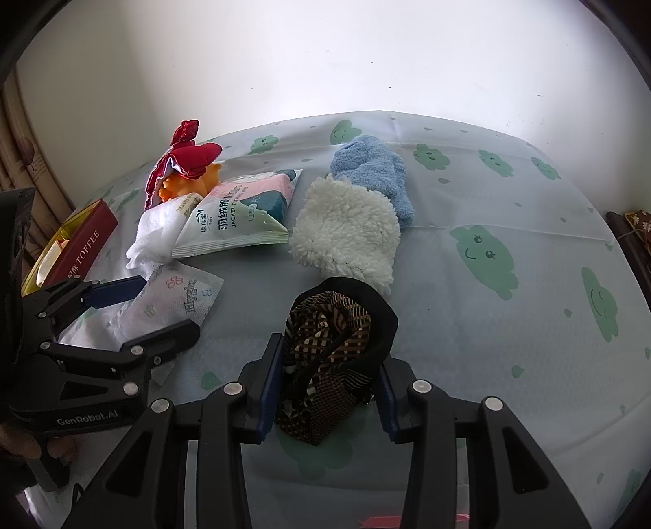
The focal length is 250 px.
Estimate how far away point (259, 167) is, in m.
0.288
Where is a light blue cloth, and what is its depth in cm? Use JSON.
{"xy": [381, 164], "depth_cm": 17.9}
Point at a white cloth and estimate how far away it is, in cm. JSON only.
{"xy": [346, 230], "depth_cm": 12.7}
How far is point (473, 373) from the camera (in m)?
0.105
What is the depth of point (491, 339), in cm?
11.4
